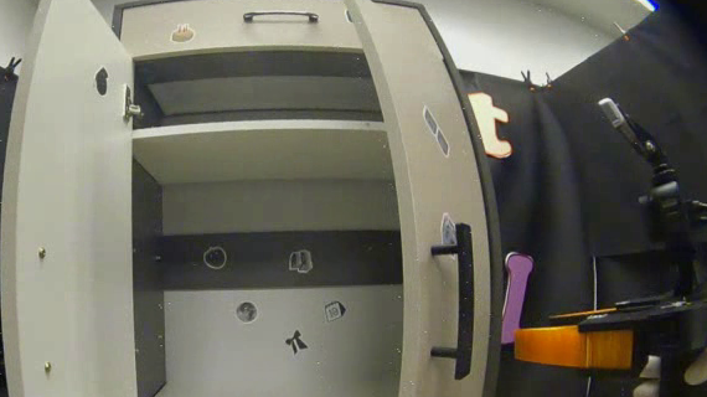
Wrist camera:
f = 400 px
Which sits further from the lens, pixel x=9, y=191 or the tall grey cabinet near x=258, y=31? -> The tall grey cabinet near x=258, y=31 is further.
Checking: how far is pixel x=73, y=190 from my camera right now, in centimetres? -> About 28.0 cm from the camera.
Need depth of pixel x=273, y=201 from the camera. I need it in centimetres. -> It's roughly 72.2 cm from the lens.
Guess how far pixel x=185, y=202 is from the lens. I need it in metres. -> Maybe 0.676 m.
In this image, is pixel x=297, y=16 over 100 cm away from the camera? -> Nope.
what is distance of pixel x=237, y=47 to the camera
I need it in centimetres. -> About 52.9 cm from the camera.
